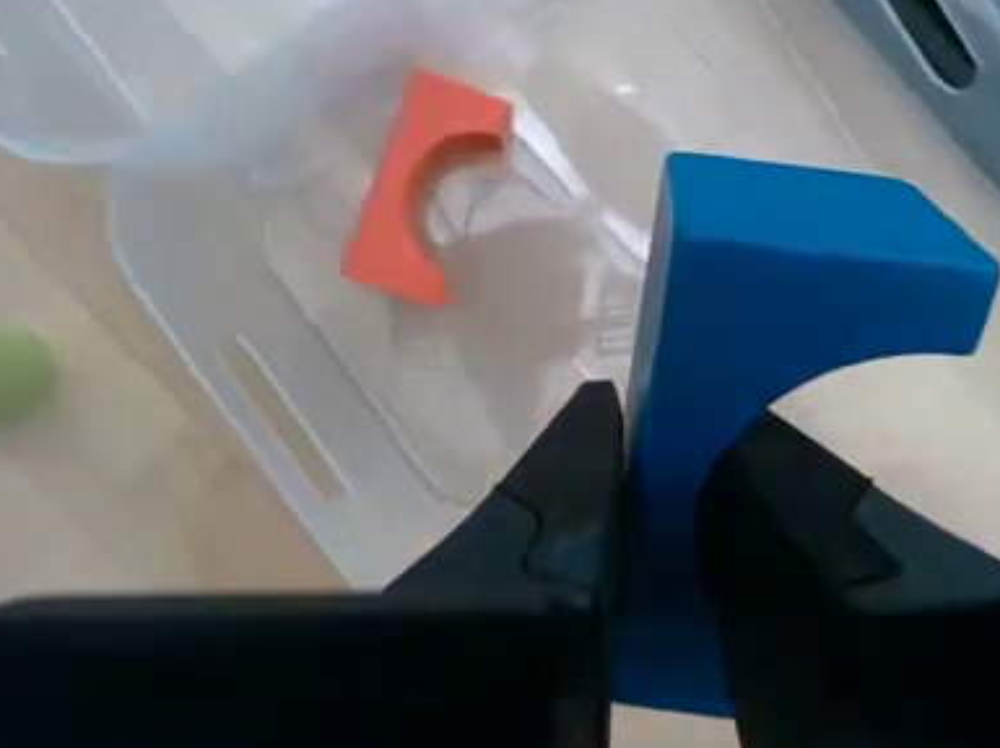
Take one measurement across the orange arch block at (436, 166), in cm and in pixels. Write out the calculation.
Real size ≈ 6.1 cm
Endpoints: (390, 293), (466, 84)
Apparent size = √((466 - 390)² + (293 - 84)²) = 222 px
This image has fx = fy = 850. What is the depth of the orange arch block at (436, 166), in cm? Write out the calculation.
Distance = focal length × real size / apparent size = 850 × 6.1 / 222 = 23.4 cm
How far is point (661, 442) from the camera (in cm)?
8.4
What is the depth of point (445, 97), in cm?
23.1
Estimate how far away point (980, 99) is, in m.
0.212
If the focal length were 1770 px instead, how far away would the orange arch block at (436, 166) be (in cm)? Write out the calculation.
Distance = focal length × real size / apparent size = 1770 × 6.1 / 222 = 48.6 cm
